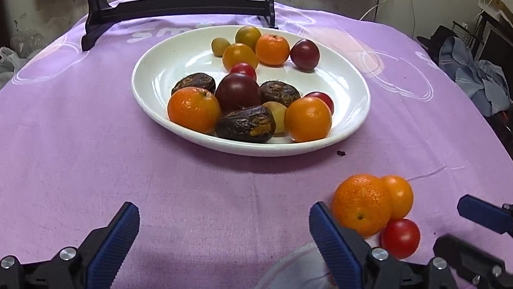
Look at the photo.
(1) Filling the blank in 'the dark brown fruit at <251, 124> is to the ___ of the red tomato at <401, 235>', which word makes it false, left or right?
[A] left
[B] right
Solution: B
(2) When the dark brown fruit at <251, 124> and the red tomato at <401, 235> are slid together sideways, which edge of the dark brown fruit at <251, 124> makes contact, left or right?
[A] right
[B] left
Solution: A
